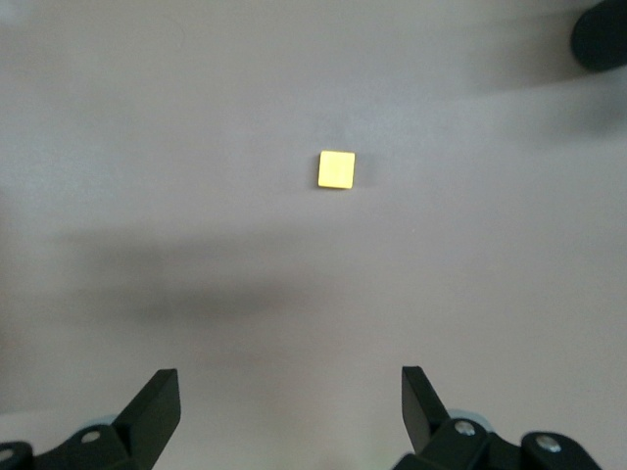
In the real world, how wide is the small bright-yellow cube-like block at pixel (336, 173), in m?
I'd say 0.050 metres.
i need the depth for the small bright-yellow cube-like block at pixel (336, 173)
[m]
It's 0.558 metres away.
